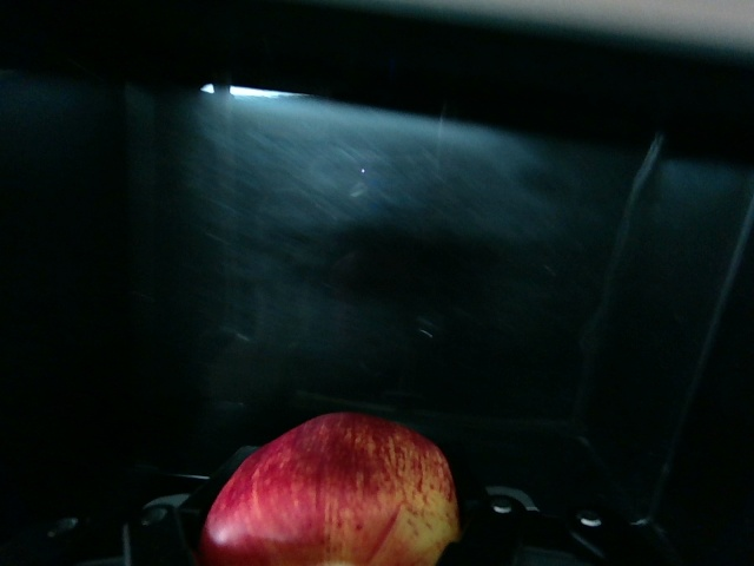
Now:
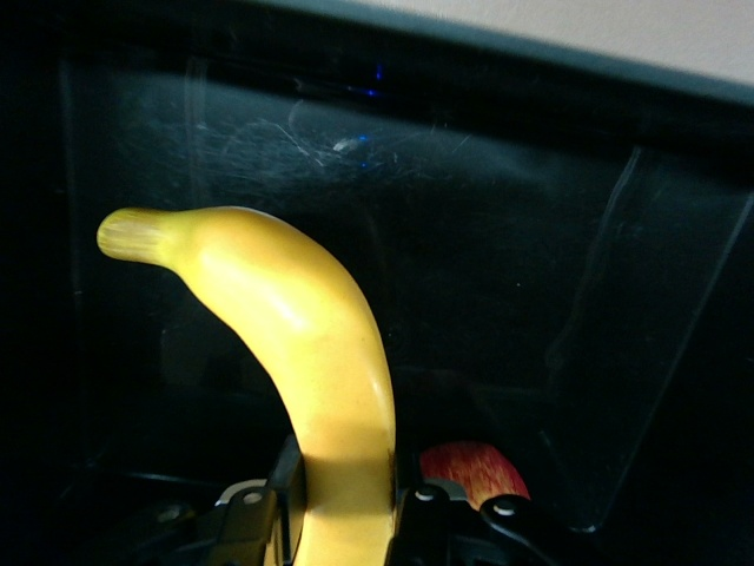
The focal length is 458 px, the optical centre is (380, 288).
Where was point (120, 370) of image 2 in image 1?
[174, 393]
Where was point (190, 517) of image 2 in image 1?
on the gripper
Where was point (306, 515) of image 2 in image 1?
moved
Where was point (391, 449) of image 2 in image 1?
moved
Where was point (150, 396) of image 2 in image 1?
[199, 418]
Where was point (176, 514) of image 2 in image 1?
on the gripper
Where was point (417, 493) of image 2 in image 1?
on the gripper
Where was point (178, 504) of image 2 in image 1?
on the gripper
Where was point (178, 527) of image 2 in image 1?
on the gripper
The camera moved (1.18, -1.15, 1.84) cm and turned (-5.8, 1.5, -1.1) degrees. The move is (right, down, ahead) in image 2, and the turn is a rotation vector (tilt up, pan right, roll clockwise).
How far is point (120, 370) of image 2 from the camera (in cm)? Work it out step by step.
In image 1: (174, 393)
Lens distortion: small
With the camera's turn undone = (174, 393) rotated by (5.8, -1.5, 1.1) degrees = (162, 342)
Shift in x = 162 − 120 = 42 px
Pixels from centre = 162 − 380 = -218 px
Depth = (focal length × move right − pixels from centre × move ahead) ÷ shift = (458 × 1.18 − (-218) × 1.84) ÷ 42 = (540.44 − (-401.12)) ÷ 42 = 941.56 ÷ 42 = 22.4 cm
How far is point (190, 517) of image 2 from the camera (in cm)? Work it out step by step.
In image 1: it moves with the camera, so can't triangulate
Depth by eye ≈ 11.0 cm
